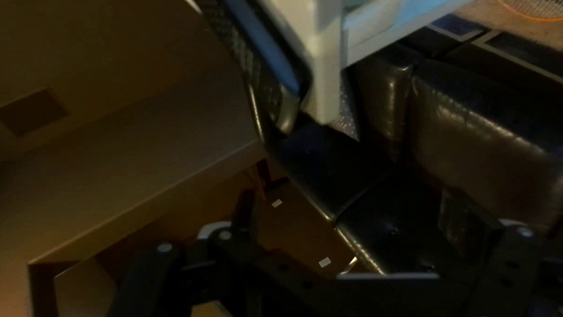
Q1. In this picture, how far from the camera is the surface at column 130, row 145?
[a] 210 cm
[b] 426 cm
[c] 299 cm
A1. [a]

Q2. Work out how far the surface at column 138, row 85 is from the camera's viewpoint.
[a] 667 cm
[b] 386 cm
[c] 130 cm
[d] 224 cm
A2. [d]

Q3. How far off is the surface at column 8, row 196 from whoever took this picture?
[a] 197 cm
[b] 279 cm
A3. [a]

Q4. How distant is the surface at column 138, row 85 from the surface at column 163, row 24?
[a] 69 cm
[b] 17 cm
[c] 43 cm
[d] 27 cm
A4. [c]

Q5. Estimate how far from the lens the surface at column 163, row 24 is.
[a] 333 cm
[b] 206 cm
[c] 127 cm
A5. [b]

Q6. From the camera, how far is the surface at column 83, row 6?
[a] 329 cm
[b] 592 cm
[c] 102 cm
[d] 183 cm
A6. [d]

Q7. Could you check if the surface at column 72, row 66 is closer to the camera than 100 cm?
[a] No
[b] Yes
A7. [a]

